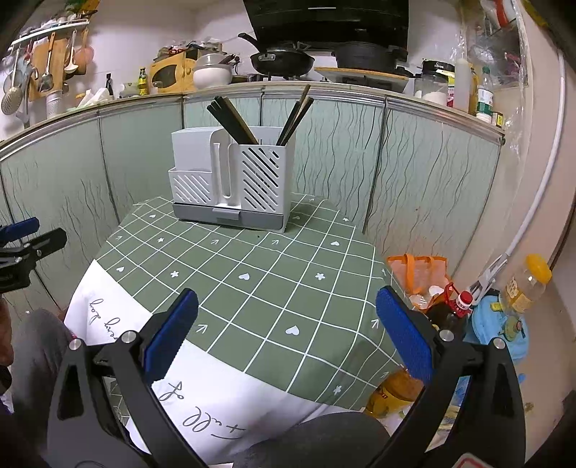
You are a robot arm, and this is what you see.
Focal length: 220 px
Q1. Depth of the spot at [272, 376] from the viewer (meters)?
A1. 0.189

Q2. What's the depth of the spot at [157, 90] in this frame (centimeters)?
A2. 101.0

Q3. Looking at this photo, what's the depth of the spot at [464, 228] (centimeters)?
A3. 61.3

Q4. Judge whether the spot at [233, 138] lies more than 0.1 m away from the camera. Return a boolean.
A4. True

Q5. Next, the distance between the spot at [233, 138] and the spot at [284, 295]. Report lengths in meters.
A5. 0.252

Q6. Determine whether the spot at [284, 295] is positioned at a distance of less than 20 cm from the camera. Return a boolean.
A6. False

